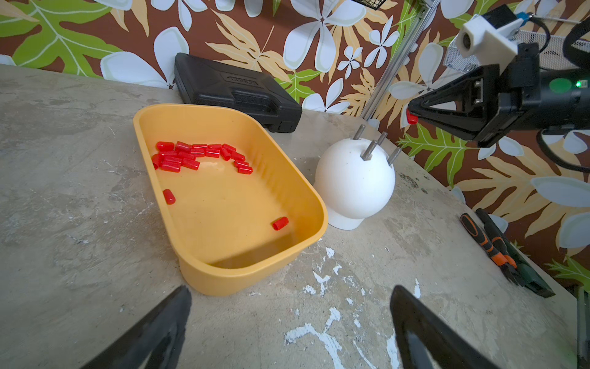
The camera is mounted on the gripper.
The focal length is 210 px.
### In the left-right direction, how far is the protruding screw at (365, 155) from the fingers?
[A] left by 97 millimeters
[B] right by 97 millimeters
[B]

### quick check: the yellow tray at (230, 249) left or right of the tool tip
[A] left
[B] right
[A]

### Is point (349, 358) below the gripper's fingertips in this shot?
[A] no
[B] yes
[B]

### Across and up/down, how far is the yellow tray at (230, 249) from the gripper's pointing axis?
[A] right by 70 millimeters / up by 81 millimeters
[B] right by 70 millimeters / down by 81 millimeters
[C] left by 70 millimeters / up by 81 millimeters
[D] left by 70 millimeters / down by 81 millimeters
[D]

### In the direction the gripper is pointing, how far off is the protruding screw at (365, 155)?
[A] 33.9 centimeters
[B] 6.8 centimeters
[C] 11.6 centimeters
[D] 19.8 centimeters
[D]

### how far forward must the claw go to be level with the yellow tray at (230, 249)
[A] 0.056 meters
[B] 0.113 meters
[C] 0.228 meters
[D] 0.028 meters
[B]

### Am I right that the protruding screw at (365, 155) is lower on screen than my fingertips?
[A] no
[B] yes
[A]

